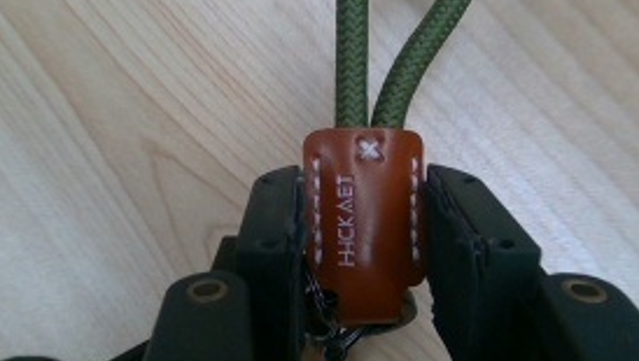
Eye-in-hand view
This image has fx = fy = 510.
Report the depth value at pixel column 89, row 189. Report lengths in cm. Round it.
15 centimeters
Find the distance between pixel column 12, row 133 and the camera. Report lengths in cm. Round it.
15 centimeters
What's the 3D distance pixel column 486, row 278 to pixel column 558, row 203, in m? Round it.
0.08 meters
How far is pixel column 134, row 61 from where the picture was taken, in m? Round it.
0.15 meters
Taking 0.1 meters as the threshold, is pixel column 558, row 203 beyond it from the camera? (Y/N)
Y
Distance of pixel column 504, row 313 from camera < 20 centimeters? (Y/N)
Y
